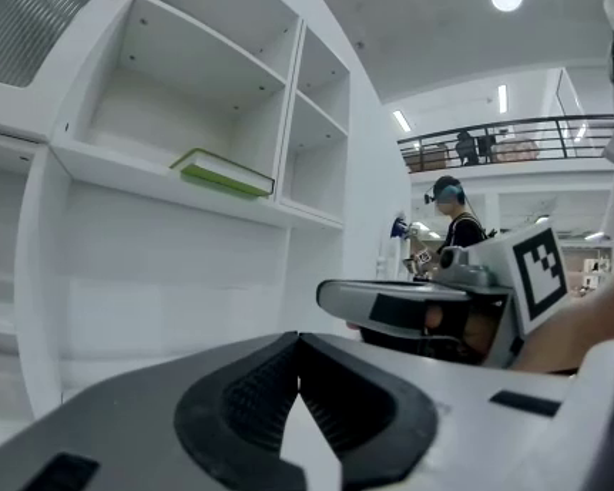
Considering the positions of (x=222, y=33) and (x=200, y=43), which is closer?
(x=200, y=43)

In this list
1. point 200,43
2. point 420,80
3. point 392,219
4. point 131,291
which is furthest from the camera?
point 420,80

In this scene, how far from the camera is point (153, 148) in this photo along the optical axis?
17.48 inches

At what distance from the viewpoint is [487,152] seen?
12.371 feet

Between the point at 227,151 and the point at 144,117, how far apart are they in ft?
0.85

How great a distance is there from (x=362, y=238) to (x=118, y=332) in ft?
4.07

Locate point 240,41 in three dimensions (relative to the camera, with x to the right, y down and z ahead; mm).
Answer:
(-233, -722, 552)

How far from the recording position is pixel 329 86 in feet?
2.49

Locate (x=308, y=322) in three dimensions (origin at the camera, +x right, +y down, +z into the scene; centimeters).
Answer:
(0.6, 26.4, 71.9)

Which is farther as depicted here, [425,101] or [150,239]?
[425,101]

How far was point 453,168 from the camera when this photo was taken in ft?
13.60

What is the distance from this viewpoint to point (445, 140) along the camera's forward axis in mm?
4435

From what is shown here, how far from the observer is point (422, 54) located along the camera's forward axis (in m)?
3.60

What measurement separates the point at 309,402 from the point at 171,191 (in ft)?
1.47

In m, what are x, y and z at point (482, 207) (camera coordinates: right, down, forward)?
(3.671, -0.736, 3.775)

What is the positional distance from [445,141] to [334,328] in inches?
224.13

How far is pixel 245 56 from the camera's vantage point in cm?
36.1

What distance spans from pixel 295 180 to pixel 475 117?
19.090 feet

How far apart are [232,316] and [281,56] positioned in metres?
0.83

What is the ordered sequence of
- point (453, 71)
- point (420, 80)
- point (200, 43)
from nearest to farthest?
point (200, 43)
point (453, 71)
point (420, 80)

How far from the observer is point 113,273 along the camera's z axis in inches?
16.02

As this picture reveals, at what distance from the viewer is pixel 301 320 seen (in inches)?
29.24
